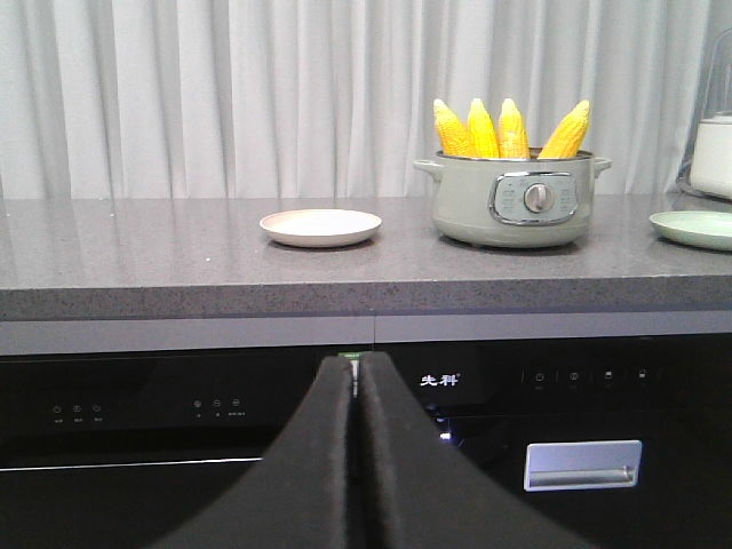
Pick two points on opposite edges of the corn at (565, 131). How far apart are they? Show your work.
Actual size ≈ 4.3 cm
Endpoints: (557, 126), (581, 141)
Apparent size = √((581 - 557)² + (141 - 126)²) = 28 px
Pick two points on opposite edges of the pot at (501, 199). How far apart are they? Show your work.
Actual size ≈ 22.2 cm
Endpoints: (434, 199), (591, 199)
Apparent size = 591 - 434 = 157 px
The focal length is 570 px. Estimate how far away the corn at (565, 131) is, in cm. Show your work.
Depth = focal length · actual size / apparent size = 570 · 4.3 / 28 = 87.5 cm
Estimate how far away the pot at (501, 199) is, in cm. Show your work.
Depth = focal length · actual size / apparent size = 570 · 22.2 / 157 = 80.6 cm
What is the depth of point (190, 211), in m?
1.13
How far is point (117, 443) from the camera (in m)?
0.73
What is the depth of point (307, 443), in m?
0.08
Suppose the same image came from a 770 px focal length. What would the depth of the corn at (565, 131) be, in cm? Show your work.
Depth = focal length · actual size / apparent size = 770 · 4.3 / 28 = 118.2 cm
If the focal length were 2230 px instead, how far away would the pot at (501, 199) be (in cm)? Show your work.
Depth = focal length · actual size / apparent size = 2230 · 22.2 / 157 = 315.3 cm
